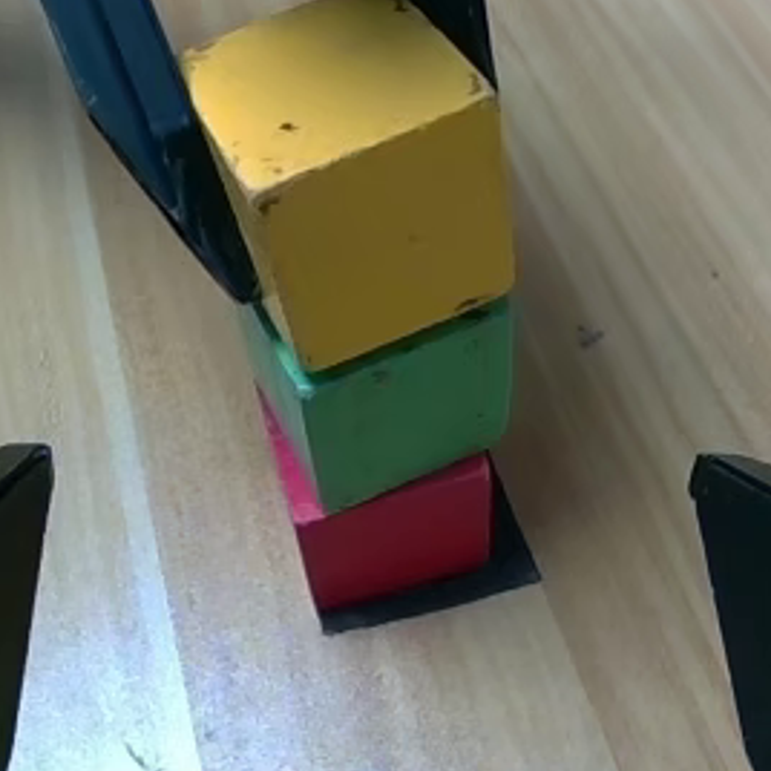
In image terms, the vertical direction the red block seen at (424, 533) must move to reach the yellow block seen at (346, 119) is up.
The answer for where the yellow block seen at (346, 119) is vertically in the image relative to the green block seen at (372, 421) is up.
